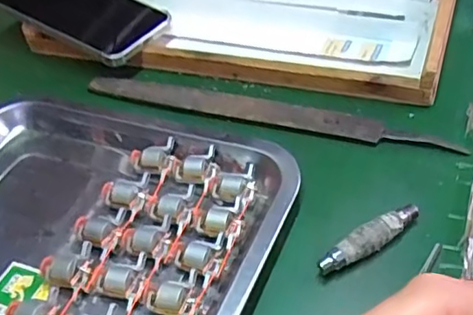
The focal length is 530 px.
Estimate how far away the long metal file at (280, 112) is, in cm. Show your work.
Edge pixels: (91, 81), (464, 148)
Physical size across the line of sight ~ 28.9 cm
Size in pixels = sqrt((464 - 91)**2 + (148 - 81)**2) = 379 px
Distance = focal length * physical size / size in pixels = 530 * 28.9 / 379 = 40.4 cm
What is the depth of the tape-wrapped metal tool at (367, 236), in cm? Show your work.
Edge pixels: (317, 266), (418, 212)
Physical size across the line of sight ~ 6.8 cm
Size in pixels = sqrt((418 - 317)**2 + (266 - 212)**2) = 115 px
Distance = focal length * physical size / size in pixels = 530 * 6.8 / 115 = 31.3 cm
